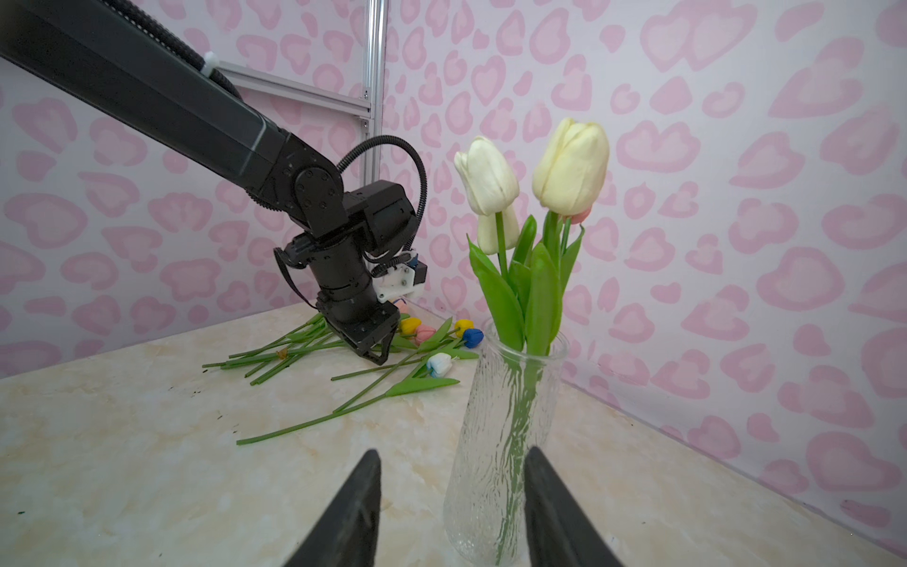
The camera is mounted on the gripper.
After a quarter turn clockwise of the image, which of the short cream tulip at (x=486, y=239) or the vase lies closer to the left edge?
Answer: the vase
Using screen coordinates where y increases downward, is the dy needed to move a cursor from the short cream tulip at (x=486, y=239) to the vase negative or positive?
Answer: positive
